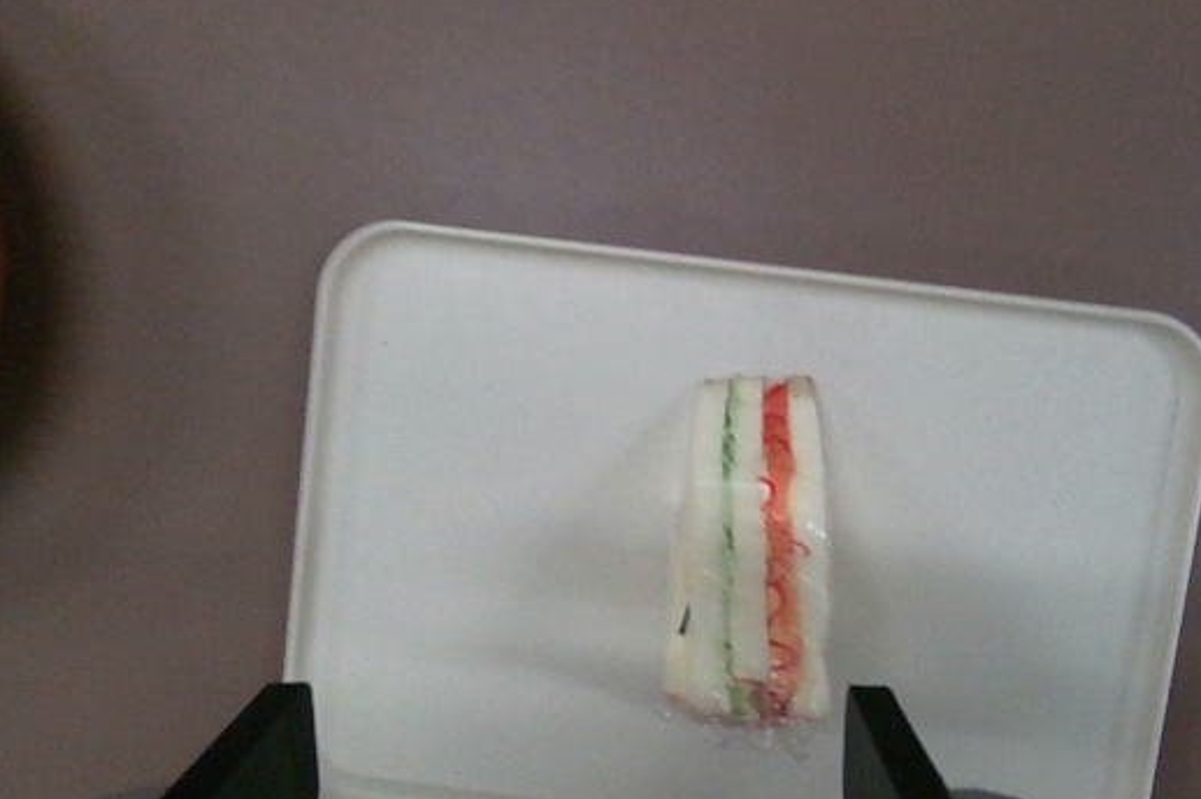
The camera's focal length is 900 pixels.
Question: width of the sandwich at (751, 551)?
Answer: My estimate is 6 centimetres.

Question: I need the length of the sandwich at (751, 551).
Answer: I make the sandwich at (751, 551) about 14 centimetres.

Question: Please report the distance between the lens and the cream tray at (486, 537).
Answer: Close to 39 centimetres.

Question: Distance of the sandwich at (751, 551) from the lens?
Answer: Approximately 35 centimetres.

